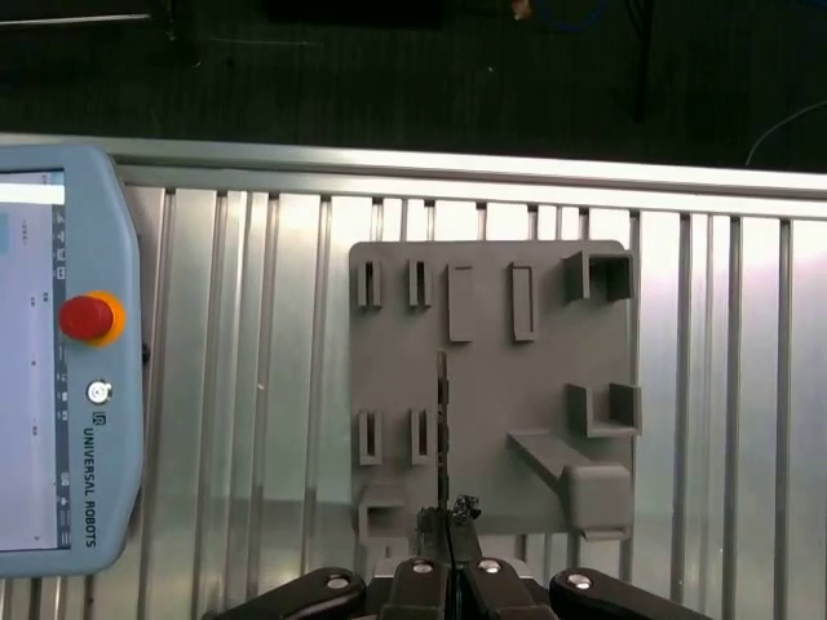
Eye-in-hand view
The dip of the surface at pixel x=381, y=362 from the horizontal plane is 1°.
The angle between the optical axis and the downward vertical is 4°.
